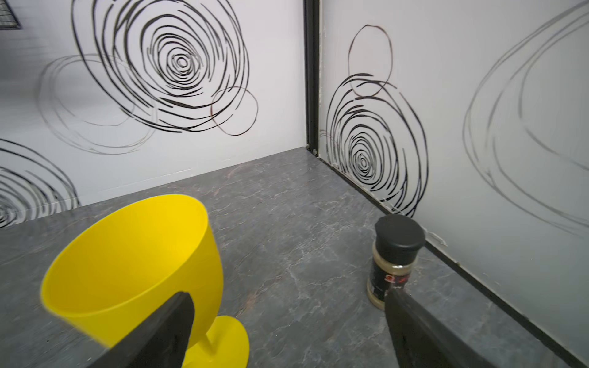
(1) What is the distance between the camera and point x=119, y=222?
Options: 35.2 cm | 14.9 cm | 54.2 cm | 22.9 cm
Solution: 14.9 cm
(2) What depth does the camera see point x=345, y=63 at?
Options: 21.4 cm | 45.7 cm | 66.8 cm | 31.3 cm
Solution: 45.7 cm
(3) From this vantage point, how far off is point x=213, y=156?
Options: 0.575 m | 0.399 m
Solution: 0.575 m
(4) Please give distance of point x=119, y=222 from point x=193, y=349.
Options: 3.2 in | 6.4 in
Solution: 6.4 in
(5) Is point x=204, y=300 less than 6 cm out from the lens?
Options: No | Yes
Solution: No
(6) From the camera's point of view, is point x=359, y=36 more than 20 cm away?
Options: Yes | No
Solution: Yes
